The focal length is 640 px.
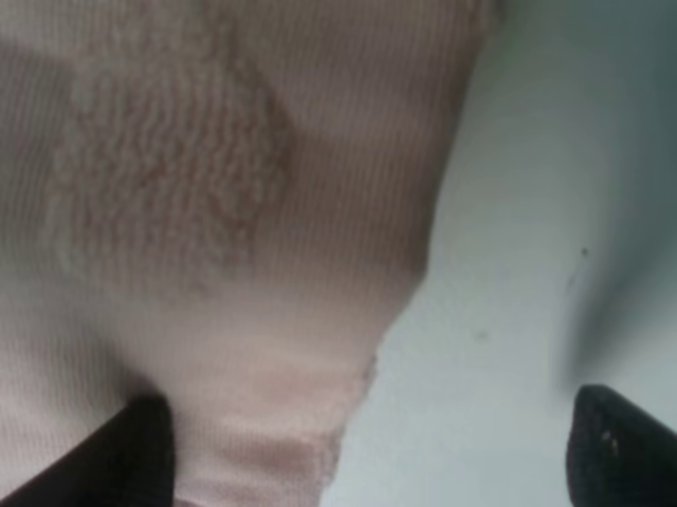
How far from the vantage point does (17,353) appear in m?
0.113

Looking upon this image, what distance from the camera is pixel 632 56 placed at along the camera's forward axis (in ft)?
0.340

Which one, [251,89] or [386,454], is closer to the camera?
[251,89]

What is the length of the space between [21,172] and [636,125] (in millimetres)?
98

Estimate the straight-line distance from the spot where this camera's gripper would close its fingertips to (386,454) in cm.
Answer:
2.2

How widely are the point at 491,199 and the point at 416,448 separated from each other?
0.194 feet

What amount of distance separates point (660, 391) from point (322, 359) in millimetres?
74

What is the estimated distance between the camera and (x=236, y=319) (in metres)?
0.108

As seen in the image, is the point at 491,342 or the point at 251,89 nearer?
the point at 251,89

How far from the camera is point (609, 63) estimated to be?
104mm

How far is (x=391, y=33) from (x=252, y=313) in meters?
0.049

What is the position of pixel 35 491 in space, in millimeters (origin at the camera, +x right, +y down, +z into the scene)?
(-41, 31, 86)

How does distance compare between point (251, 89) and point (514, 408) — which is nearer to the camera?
point (251, 89)

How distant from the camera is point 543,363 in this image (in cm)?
13.1

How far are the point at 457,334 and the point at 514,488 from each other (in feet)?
0.147

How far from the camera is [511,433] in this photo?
139mm

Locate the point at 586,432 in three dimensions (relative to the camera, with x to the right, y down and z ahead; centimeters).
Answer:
(4.2, 3.1, 11.4)

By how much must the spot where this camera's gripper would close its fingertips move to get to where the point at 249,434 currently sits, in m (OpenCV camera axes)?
(-0.022, 0.004, 0.002)

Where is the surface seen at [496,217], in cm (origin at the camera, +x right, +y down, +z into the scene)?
(2.7, -0.7, 11.6)

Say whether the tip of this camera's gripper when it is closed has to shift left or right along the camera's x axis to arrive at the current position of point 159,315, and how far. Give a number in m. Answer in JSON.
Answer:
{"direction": "left", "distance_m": 0.034}

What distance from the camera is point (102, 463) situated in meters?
0.094

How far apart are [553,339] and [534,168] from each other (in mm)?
37

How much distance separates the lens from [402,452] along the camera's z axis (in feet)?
0.461

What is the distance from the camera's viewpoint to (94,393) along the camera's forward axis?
11.7cm
